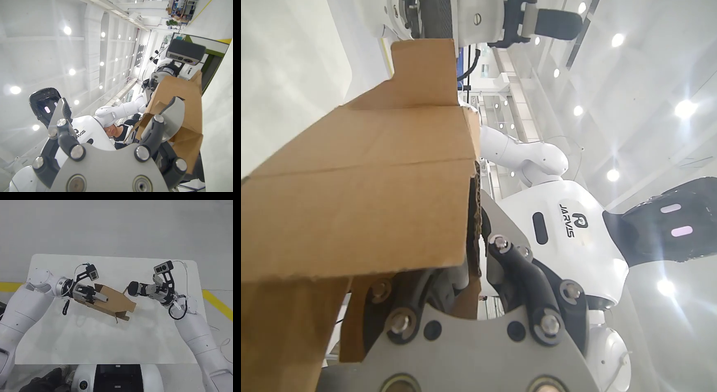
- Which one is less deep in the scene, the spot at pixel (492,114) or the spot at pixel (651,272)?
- The spot at pixel (651,272)
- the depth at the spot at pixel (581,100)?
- Approximately 444 cm
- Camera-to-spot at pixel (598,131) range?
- Approximately 420 cm
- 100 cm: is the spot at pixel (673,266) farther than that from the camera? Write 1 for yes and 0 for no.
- 1
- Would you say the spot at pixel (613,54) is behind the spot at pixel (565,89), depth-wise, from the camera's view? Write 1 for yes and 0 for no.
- 0
